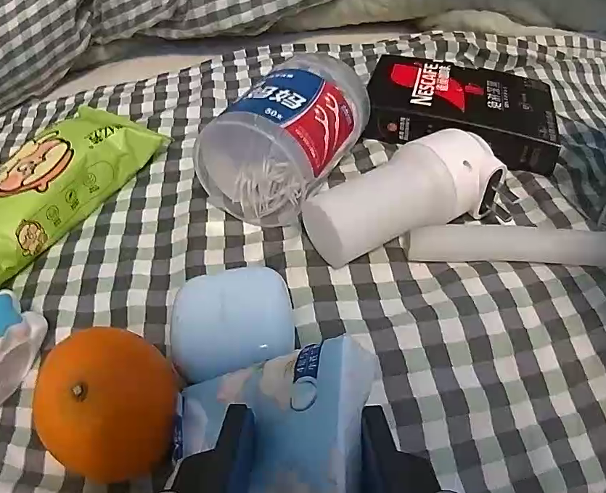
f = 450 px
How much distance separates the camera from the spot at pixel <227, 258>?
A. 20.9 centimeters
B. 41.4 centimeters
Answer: A
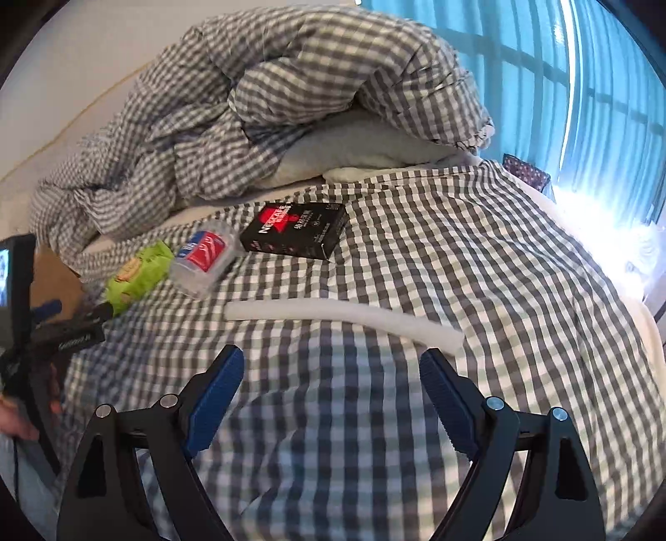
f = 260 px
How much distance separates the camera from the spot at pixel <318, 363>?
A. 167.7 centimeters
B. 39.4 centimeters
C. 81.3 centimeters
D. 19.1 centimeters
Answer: D
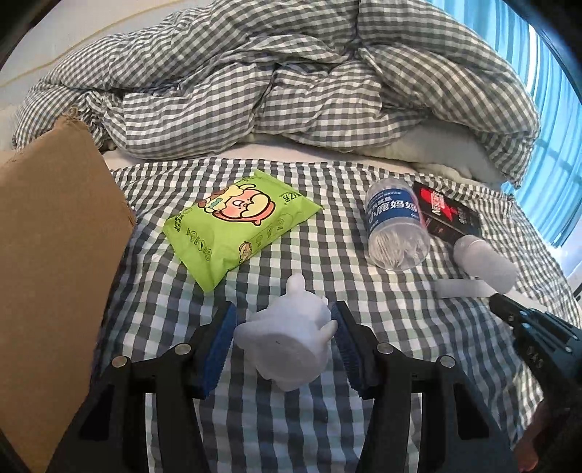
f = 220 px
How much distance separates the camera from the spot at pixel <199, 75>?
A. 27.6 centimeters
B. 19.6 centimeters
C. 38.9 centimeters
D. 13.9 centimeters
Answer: A
